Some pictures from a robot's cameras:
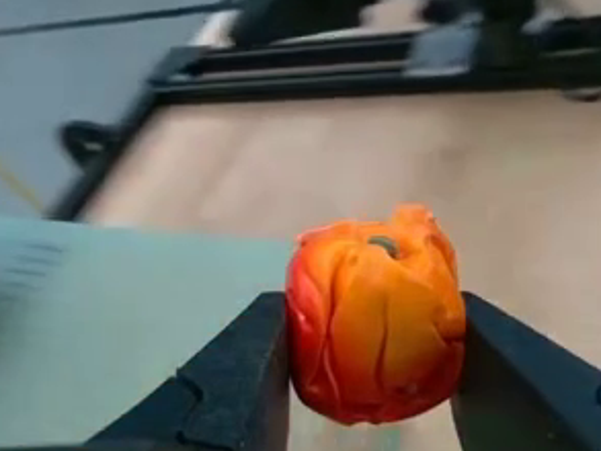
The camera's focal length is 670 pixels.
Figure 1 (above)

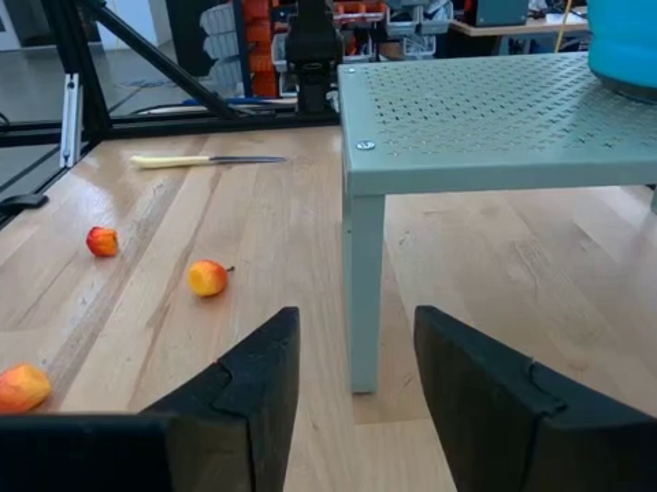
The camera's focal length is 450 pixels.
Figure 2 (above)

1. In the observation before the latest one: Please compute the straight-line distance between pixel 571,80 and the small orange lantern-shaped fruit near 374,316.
0.509 meters
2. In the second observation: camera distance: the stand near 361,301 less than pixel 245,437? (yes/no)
No
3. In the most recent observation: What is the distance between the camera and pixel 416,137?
0.226 meters
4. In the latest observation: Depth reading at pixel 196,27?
2.869 meters
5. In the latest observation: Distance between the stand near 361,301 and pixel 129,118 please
0.675 meters
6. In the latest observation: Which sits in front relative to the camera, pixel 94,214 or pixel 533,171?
Pixel 533,171
